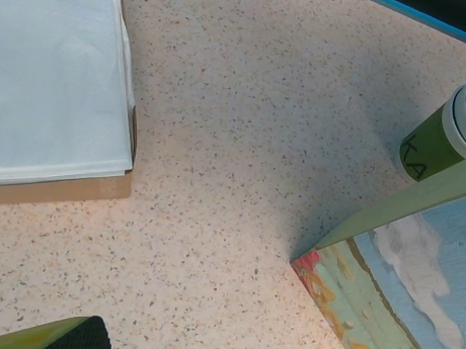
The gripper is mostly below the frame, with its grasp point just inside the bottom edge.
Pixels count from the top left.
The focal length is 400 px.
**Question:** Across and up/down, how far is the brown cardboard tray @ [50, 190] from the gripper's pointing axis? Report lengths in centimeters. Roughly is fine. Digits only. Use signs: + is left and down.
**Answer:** [+19, +6]

